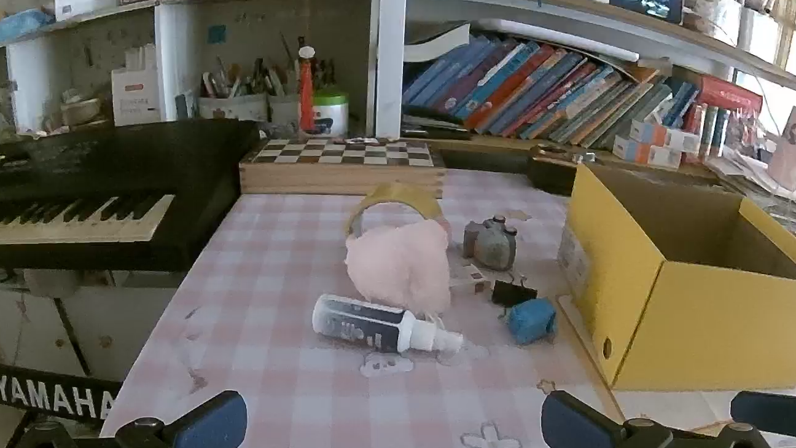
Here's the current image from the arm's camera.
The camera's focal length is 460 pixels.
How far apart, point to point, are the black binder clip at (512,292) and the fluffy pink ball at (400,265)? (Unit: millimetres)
Around 119 millimetres.

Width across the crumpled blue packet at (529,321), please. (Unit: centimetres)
Around 4.4 centimetres across.

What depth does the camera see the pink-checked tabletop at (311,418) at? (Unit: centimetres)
29.8 centimetres from the camera.

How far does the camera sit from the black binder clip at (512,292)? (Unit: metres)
0.416 metres.

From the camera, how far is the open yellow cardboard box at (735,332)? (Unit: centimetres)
Roughly 28.7 centimetres.

